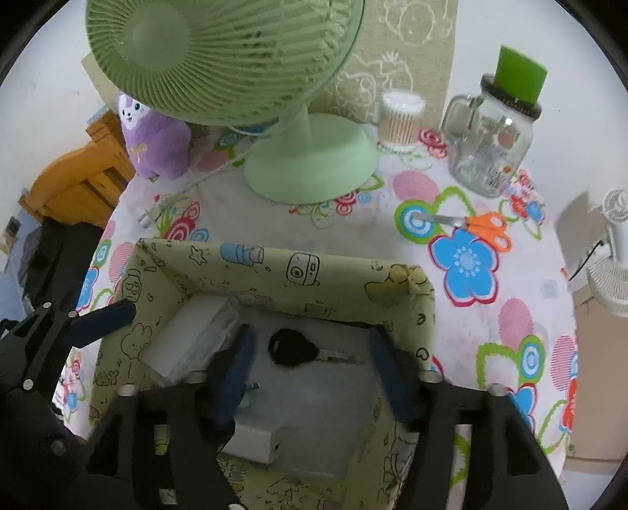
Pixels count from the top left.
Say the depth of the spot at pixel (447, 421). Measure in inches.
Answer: 1.9 in
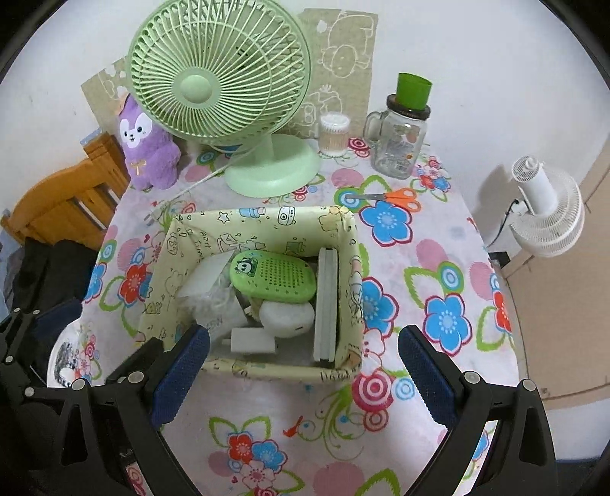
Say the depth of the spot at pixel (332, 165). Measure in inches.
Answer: 16.0 in
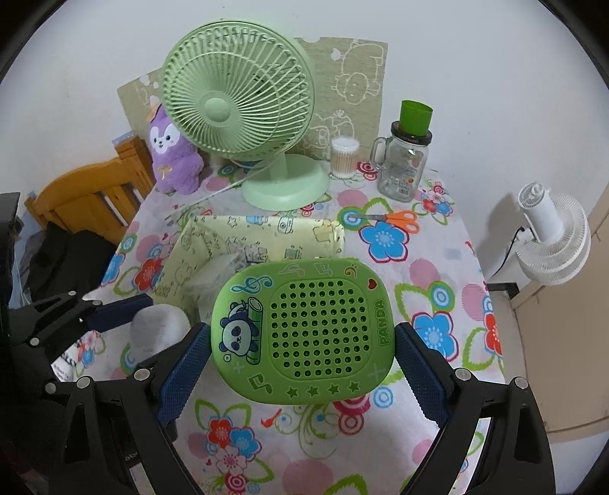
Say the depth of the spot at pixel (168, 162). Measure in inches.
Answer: 15.8 in
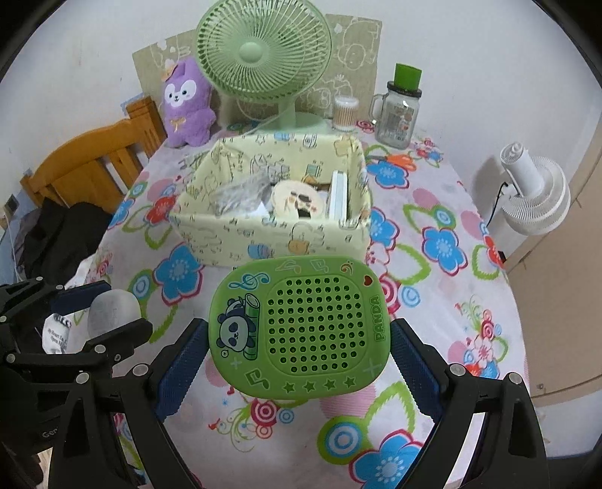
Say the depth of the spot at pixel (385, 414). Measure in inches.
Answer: 7.3 in
